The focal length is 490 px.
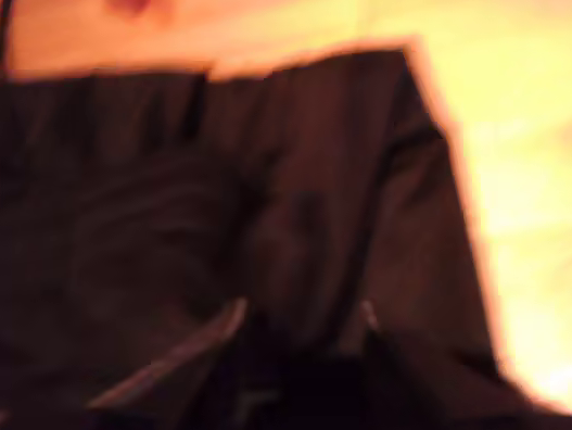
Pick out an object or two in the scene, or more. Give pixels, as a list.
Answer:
- shorts [214,197]

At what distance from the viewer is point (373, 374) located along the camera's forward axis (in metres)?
0.12

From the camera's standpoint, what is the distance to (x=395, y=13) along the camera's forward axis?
0.813ft

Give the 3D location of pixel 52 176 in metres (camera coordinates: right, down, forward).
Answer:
(-0.134, -0.022, 0.287)

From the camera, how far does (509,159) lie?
0.692ft

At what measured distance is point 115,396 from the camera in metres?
0.08

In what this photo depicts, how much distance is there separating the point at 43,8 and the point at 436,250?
31.7 centimetres

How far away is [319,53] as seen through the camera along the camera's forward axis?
10.08 inches

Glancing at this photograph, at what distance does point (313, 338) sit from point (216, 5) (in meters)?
0.20

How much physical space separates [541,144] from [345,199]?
8.5 cm

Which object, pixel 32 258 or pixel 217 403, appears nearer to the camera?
pixel 217 403

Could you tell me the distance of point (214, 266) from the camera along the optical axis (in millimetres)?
247

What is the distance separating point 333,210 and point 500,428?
0.517 ft

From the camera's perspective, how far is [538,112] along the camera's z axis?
0.21m

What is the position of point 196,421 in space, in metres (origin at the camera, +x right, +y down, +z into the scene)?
(-0.016, 0.037, 0.090)

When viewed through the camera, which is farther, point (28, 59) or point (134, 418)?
point (28, 59)

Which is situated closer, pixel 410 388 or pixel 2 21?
pixel 410 388

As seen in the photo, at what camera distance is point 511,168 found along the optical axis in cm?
20.9
